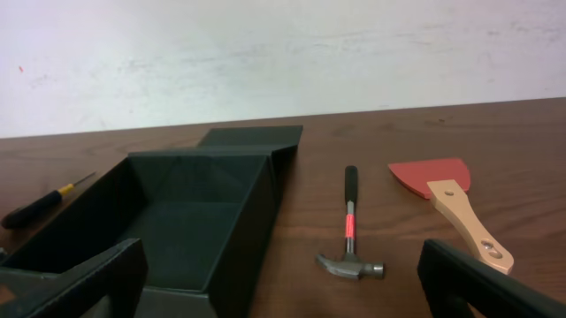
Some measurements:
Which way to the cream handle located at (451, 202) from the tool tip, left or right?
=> Right, as far as I can tell.
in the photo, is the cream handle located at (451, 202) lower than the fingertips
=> No.
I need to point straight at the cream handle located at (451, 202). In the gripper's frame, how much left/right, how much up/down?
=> It's 18.8 centimetres right and 10.5 centimetres down.
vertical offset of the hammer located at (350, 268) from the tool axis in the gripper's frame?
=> Move the gripper 13.5 centimetres down.
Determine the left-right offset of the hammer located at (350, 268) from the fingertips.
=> Best guess: 6.5 centimetres right.
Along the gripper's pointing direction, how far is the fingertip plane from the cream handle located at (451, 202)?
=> 19.6 centimetres along the approach axis.
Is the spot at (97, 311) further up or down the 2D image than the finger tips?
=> The spot at (97, 311) is further down in the 2D image.
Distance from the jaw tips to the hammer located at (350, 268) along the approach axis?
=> About 13.0 centimetres along the axis.
